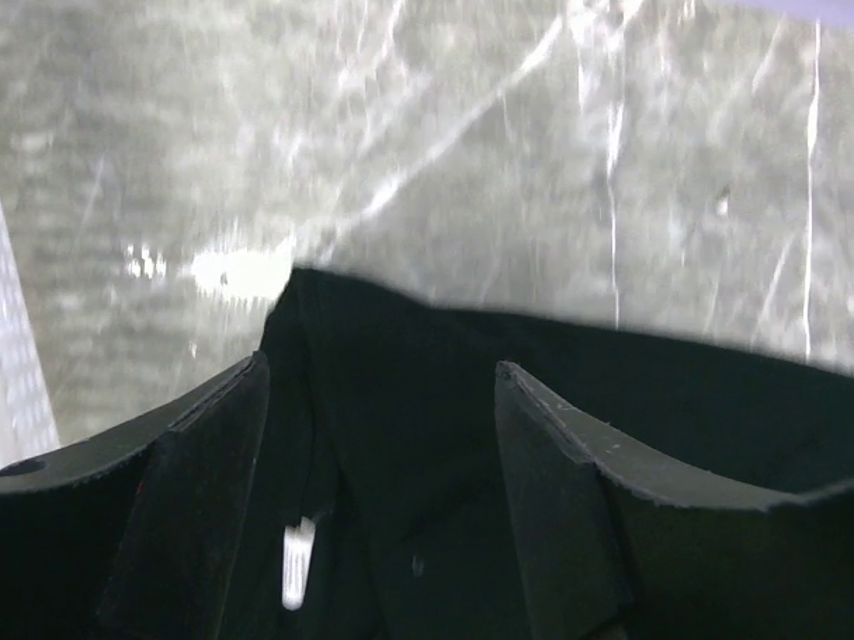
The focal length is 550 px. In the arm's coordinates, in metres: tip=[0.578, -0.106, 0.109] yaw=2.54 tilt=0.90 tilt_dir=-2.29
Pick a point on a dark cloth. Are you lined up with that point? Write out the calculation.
Dark cloth: at (381, 447)
Spot straight below the gripper: (362, 351)
Offset right in the image ≈ 0.008 m
Offset up in the image ≈ -0.040 m
Image right, in the arm's axes = (cos(yaw), sin(yaw)) = (cos(2.54), sin(2.54)) = (-0.824, 0.566)
Image up, in the arm's axes = (-sin(yaw), cos(yaw)) = (-0.566, -0.824)
Move = offset right × image right + offset up × image up = 0.008 × (-0.824, 0.566) + (-0.040) × (-0.566, -0.824) = (0.016, 0.037) m
Target = tip + move = (0.578, -0.106) + (0.016, 0.037) = (0.594, -0.069) m
Length of the move = √(0.016² + 0.037²) = 0.040 m
Lined up (within 0.02 m)? 0.040 ≥ 0.02, so no
